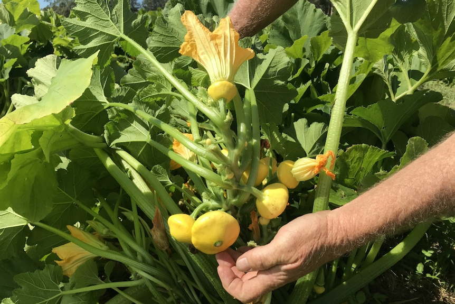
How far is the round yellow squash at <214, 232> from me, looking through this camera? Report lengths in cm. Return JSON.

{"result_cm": 69.4}

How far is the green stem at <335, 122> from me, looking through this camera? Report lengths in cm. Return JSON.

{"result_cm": 78.3}

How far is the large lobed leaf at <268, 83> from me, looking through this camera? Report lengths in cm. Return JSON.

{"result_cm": 84.4}

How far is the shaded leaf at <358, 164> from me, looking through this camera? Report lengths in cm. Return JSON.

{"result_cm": 84.6}

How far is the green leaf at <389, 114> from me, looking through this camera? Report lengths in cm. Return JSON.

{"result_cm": 90.0}

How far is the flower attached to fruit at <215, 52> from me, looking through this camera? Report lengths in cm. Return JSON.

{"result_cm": 72.3}

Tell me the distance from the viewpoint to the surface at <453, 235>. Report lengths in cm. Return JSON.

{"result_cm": 103.4}

